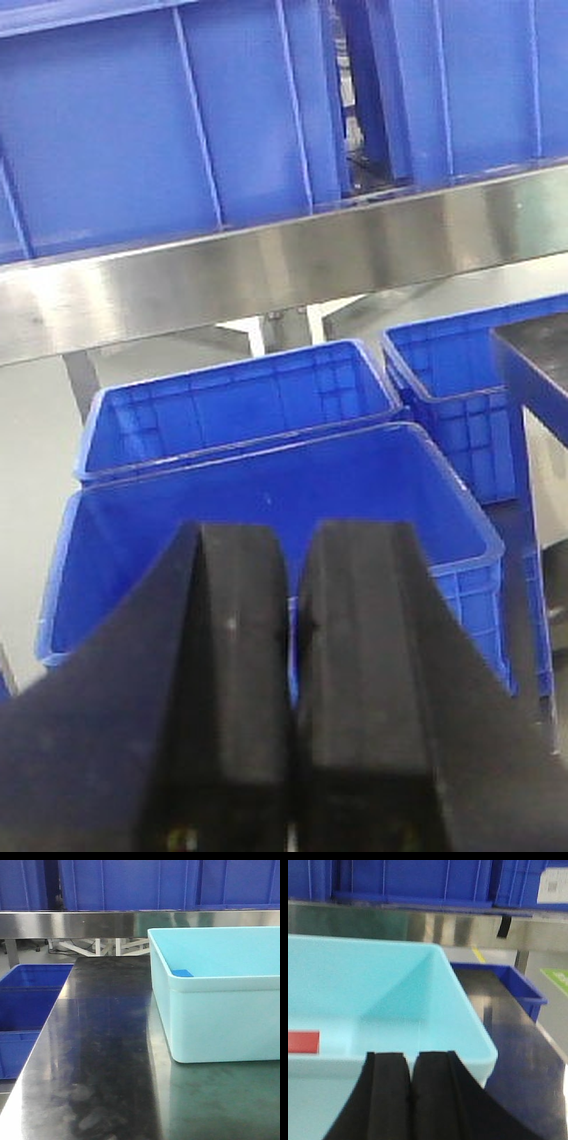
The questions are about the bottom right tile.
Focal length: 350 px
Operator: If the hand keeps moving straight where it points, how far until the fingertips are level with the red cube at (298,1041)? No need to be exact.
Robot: The axial distance from the jaws to the red cube at (298,1041) is 7 in.
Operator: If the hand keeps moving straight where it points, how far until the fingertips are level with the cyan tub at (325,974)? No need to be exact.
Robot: The axial distance from the jaws to the cyan tub at (325,974) is 12 in.
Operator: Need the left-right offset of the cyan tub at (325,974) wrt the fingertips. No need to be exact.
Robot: Measured sideways from the fingers, the position of the cyan tub at (325,974) is 4 in to the left.
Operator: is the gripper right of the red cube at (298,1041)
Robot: yes
